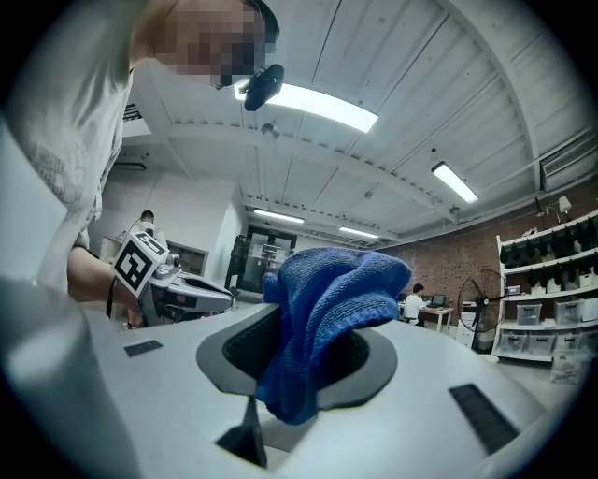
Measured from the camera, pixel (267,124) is 116.2 cm away.
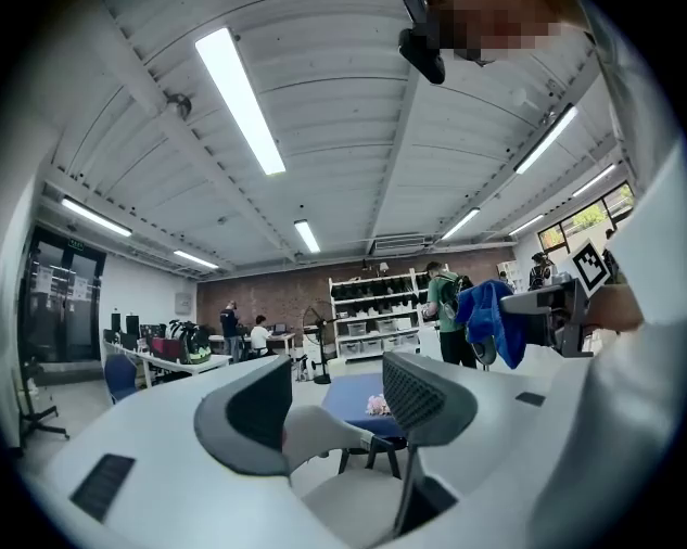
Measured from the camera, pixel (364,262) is 409.9 cm away.
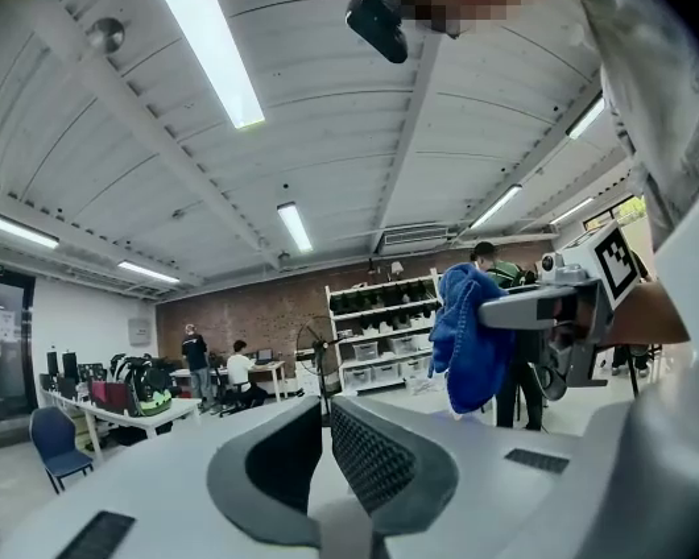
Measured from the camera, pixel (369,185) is 250.4 cm away.
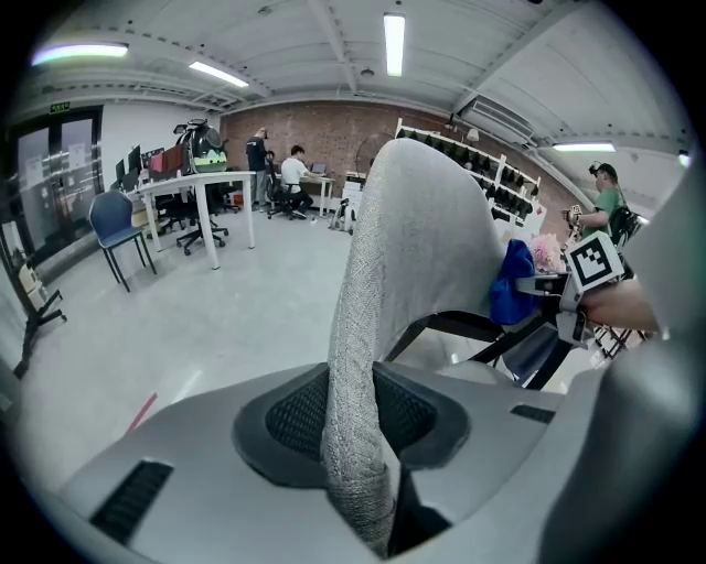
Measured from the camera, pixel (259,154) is 248.0 cm away.
